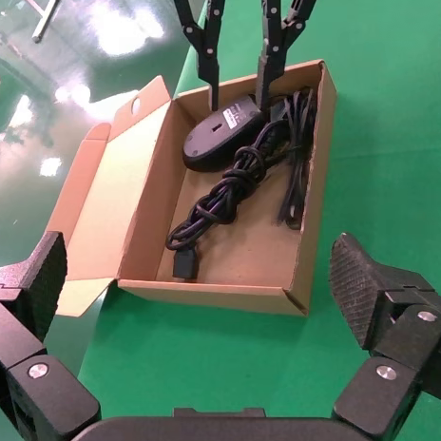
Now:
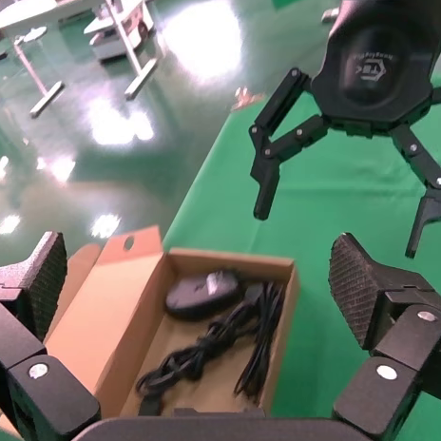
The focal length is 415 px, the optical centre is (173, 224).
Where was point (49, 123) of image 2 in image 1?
[53, 42]
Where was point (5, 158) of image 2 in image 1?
[24, 95]
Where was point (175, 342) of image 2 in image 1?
[202, 192]
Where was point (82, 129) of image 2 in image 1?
[87, 40]
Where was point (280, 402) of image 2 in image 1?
[329, 221]
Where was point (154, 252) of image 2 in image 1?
[161, 104]
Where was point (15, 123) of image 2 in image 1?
[22, 54]
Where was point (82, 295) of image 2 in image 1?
[100, 175]
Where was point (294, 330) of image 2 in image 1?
[335, 142]
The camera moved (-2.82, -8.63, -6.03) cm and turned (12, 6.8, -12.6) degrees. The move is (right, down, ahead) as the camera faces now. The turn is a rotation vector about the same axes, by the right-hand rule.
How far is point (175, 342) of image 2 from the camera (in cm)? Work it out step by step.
Match in image 1: (202, 192)
Lens distortion: small
With the camera's turn undone = (202, 192) rotated by (-12, -6.8, 12.6) degrees = (150, 280)
Disparity in y = 280 - 342 = -62 px
Pixels from centre = 280 - 224 = 56 px
Depth = (focal length · move down - pixels from centre · move ahead) / disparity = (415 · (-8.63) - 56 · (-6.03)) / (-62) = (-3581.45 - (-337.68)) / (-62) = -3243.77 / (-62) = 52.3 cm
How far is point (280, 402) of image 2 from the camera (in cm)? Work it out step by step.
Match in image 1: (329, 221)
Lens distortion: small
With the camera's turn undone = (329, 221) rotated by (-12, -6.8, 12.6) degrees = (266, 336)
Disparity in y = 336 - 402 = -66 px
Pixels from centre = 336 - 224 = 112 px
Depth = (focal length · move down - pixels from centre · move ahead) / disparity = (415 · (-8.63) - 112 · (-6.03)) / (-66) = (-3581.45 - (-675.36)) / (-66) = -2906.09 / (-66) = 44.0 cm
